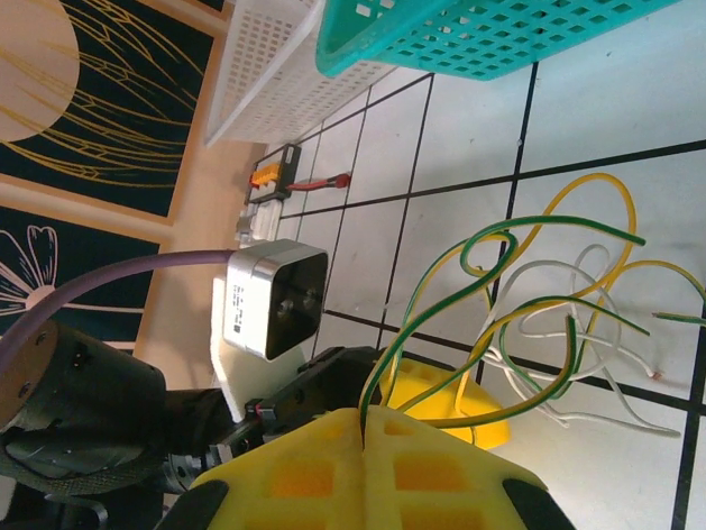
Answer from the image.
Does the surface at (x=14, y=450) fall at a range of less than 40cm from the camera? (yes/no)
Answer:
yes
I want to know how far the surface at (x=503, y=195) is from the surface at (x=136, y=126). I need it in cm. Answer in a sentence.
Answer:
They're about 61.9cm apart.
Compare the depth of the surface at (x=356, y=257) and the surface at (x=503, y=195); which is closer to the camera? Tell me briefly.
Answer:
Should be the surface at (x=503, y=195).
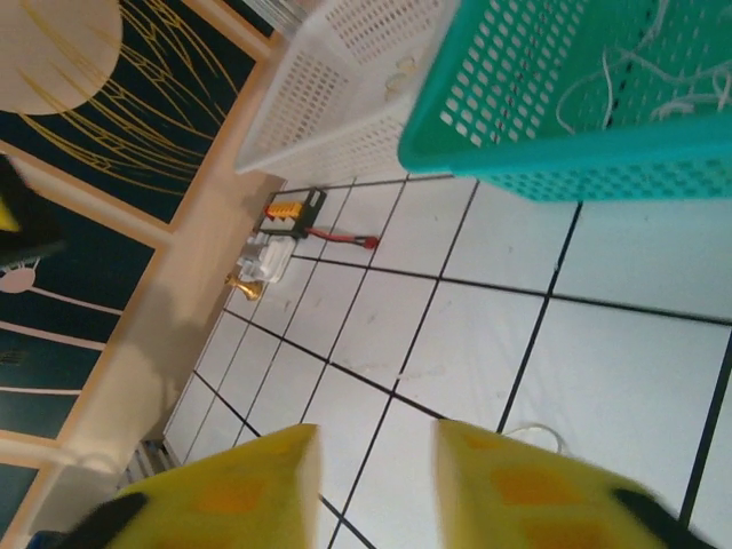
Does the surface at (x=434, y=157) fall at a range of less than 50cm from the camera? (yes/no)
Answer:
yes
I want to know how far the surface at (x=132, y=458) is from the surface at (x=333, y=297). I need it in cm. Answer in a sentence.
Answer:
They're about 48.0cm apart.
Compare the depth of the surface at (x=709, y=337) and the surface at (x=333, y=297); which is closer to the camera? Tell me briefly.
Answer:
Should be the surface at (x=709, y=337).
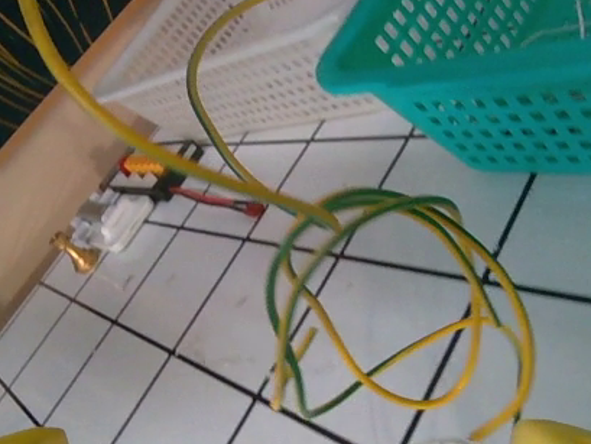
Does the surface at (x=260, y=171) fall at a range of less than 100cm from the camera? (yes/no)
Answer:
yes
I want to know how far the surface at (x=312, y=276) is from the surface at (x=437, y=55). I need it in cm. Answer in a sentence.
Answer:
They're about 15.0cm apart.
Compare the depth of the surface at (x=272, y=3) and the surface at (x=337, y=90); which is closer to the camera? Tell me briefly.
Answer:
Should be the surface at (x=337, y=90).
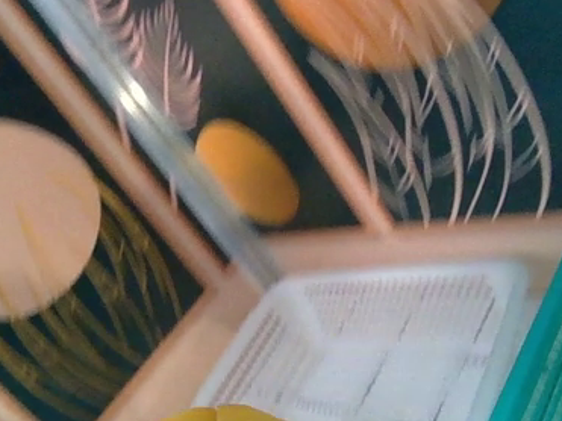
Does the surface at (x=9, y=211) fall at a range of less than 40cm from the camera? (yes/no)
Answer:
no
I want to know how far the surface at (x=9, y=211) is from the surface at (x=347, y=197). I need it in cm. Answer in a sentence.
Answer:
They're about 43.2cm apart.
